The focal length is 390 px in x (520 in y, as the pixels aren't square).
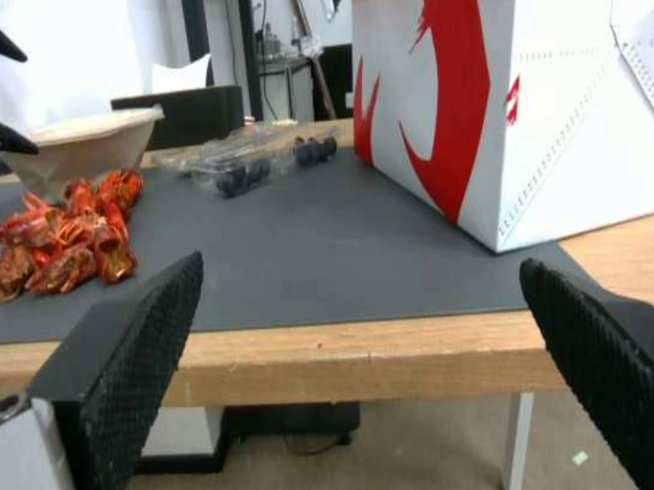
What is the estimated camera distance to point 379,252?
29.1 cm

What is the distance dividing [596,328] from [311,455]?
1.16 metres

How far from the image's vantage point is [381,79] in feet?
1.25

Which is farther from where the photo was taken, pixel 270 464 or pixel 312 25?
pixel 312 25

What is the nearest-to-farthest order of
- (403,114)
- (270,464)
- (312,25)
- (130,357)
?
(130,357)
(403,114)
(270,464)
(312,25)

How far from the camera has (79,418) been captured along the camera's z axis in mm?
68

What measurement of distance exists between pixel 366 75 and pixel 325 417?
950 mm

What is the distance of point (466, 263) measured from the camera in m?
0.26

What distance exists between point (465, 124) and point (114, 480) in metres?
0.26

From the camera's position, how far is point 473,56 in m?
0.25

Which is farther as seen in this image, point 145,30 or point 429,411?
point 429,411

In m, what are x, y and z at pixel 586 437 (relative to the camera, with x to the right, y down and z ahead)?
(0.750, 0.419, 1.105)

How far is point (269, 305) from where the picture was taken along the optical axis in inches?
9.79

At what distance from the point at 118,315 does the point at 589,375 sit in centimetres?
11.0

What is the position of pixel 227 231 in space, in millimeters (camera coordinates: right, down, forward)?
(-93, -9, 357)

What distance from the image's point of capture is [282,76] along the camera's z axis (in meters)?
1.85

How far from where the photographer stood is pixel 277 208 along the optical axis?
395 mm

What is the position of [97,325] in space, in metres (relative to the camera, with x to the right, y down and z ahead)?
(-0.051, 0.013, 0.085)

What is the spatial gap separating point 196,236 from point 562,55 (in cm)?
30.3

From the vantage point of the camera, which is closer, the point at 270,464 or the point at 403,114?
the point at 403,114

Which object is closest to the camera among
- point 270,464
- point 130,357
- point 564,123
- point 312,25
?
point 130,357

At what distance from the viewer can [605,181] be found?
0.909 ft
